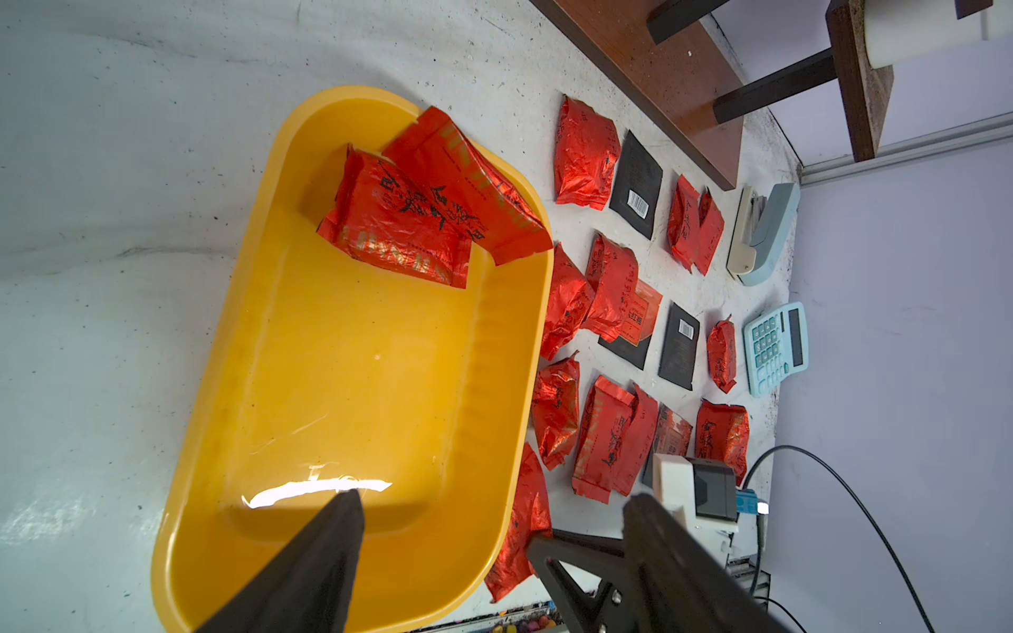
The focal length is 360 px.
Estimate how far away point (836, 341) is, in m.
0.646
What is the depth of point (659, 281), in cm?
43.3
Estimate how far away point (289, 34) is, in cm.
20.8
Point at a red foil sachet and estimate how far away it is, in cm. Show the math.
Pixel: (381, 222)
Edge pixels: (336, 196), (470, 247)
Span in the image = sqrt((470 - 336)^2 + (247 - 196)^2) = 143 px
Real span: about 9.0 cm
Depth = focal length * real span / span in the image = 360 * 9.0 / 143 = 22.7 cm
